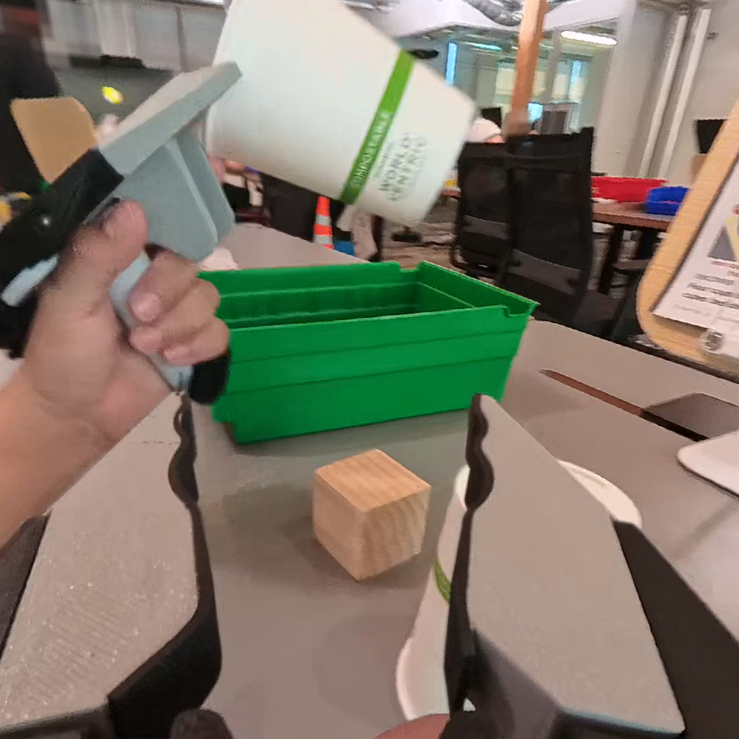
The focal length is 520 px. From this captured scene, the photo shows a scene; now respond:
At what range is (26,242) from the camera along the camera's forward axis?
222 mm

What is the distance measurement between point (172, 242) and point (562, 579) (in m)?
0.224

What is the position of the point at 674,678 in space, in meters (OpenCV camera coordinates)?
(0.038, 0.039, 0.063)

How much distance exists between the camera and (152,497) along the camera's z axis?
0.088 meters

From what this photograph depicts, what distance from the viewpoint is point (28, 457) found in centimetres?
23.6

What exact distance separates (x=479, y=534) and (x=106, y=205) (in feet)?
0.730

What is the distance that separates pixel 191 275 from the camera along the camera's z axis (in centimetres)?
26.9

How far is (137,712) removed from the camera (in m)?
0.057

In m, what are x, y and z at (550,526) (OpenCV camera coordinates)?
(0.030, 0.027, 0.088)

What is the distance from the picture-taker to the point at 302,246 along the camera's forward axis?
1.375 meters

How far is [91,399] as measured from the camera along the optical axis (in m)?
0.250

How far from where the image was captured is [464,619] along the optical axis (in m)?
0.069

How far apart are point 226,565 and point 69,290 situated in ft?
0.560

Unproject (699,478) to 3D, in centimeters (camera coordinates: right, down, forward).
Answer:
(25.5, 8.9, 42.1)

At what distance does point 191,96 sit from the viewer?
220 millimetres
